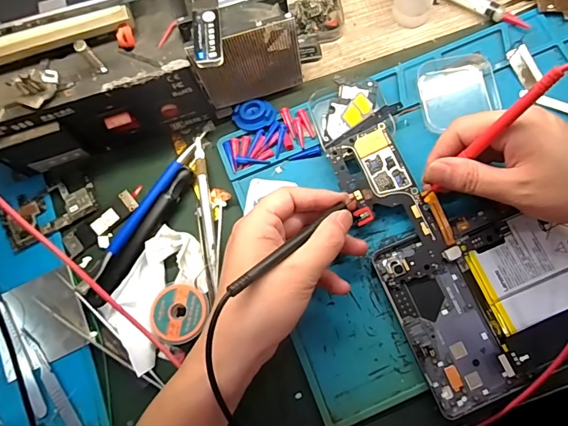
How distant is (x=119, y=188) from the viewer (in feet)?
1.259

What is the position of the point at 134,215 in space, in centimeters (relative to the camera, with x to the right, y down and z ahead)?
(-12.0, 0.2, 36.8)

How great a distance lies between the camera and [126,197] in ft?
1.235

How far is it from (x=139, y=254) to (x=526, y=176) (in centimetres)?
28.6

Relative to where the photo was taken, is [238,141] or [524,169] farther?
[238,141]

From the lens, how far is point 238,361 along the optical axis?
0.257 meters

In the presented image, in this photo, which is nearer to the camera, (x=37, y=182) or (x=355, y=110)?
(x=355, y=110)

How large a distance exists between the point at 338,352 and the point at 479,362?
0.102 metres

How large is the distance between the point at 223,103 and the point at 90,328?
0.207 metres

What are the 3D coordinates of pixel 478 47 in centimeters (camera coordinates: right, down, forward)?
(17.3, -14.7, 36.4)

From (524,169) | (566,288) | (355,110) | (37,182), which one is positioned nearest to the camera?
(524,169)

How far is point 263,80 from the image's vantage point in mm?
355

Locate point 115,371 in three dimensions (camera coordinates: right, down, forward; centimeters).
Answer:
(-12.5, 11.9, 34.3)

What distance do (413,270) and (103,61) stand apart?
0.876 feet

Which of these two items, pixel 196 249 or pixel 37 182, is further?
pixel 37 182

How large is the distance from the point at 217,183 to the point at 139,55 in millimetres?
113

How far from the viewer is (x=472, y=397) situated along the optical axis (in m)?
0.293

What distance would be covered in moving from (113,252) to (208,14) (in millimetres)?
196

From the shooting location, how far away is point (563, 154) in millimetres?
241

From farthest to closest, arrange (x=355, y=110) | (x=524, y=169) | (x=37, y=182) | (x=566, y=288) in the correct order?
(x=37, y=182) → (x=355, y=110) → (x=566, y=288) → (x=524, y=169)

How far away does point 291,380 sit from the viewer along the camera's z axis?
0.323m

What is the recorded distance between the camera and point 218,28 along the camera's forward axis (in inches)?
11.97

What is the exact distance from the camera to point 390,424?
307 millimetres
